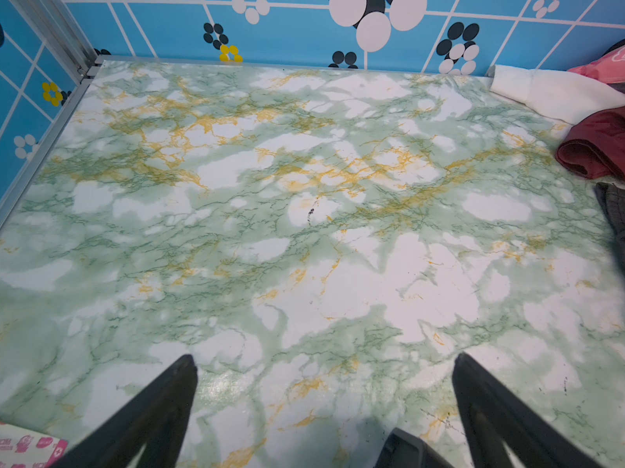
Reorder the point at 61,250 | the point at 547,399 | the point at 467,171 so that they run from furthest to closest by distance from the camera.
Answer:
the point at 467,171 → the point at 61,250 → the point at 547,399

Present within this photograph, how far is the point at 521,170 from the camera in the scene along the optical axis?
34.1 cm

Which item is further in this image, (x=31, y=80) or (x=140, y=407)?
(x=31, y=80)

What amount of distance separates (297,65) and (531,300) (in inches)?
17.97

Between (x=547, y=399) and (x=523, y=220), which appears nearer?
(x=547, y=399)

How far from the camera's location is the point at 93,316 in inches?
9.84

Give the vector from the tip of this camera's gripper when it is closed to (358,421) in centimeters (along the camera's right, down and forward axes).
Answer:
(3.6, 9.9, 12.8)

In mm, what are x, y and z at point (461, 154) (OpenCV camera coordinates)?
(206, -103, 348)

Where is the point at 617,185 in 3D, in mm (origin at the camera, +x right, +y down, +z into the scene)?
(412, -61, 334)

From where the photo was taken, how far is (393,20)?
385mm

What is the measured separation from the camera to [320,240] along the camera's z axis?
28.9cm

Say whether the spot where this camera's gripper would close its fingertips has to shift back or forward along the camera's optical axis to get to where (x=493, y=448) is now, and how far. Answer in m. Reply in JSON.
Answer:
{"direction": "back", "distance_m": 0.019}

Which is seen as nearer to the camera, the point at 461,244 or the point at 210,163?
the point at 461,244

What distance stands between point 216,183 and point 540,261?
1.251 feet

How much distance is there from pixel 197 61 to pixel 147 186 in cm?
24.3

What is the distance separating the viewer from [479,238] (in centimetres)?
29.7

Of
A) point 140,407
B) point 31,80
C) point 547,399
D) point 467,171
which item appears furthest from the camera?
point 31,80

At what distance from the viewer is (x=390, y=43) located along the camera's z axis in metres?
0.412

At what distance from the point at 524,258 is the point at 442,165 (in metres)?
0.139

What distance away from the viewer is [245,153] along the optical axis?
0.335m

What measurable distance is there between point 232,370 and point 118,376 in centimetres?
9.4

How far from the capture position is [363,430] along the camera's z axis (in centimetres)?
22.2

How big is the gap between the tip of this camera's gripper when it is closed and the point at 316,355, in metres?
0.157

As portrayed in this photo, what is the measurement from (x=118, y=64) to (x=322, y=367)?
492 mm

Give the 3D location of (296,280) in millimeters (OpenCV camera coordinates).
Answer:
(-15, 43, 270)

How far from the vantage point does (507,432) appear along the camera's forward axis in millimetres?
67

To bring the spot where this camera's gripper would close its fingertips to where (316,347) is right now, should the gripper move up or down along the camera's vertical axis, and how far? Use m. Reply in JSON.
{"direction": "down", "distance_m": 0.051}
